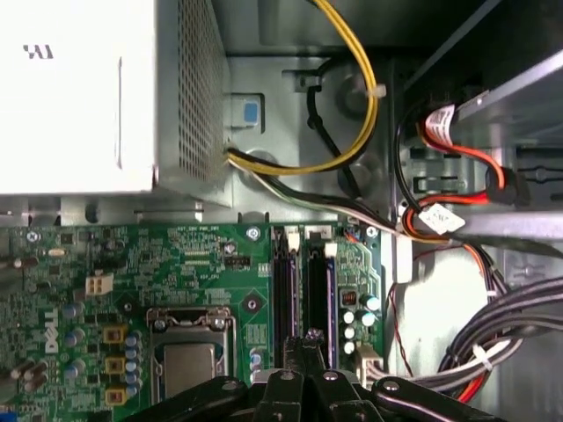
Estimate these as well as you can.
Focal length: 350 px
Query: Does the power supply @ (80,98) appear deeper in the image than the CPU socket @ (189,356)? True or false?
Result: false
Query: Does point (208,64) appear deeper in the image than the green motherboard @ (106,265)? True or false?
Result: false
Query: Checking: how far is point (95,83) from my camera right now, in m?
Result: about 0.071 m
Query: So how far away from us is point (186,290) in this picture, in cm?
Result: about 21.3 cm
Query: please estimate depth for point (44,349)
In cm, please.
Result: about 20.9 cm
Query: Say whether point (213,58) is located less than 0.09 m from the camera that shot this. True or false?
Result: false
